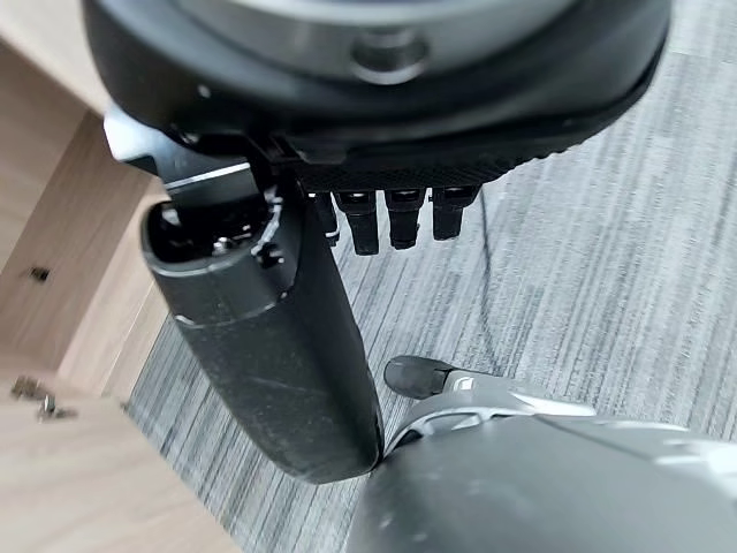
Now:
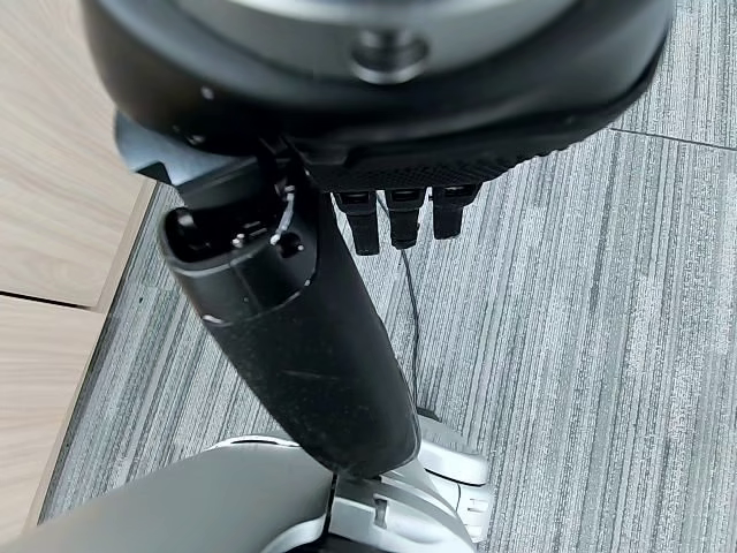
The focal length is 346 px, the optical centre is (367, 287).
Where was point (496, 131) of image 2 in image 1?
on the gripper
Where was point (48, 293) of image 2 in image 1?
hidden
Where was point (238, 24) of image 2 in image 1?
on the gripper
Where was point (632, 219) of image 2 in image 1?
out of view
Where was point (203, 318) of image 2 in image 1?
on the gripper
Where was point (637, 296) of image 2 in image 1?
out of view
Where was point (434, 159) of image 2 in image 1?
on the gripper
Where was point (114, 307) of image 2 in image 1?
hidden
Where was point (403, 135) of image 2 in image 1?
on the gripper
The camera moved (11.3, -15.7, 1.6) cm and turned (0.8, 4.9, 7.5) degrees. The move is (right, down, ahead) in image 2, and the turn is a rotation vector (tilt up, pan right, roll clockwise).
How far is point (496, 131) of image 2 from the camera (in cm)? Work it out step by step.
Match in image 1: it moves with the camera, so can't triangulate
Depth by eye ≈ 5.4 cm
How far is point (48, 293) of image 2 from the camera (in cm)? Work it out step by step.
Match in image 1: hidden, so can't triangulate
Depth by eye ≈ 53.8 cm
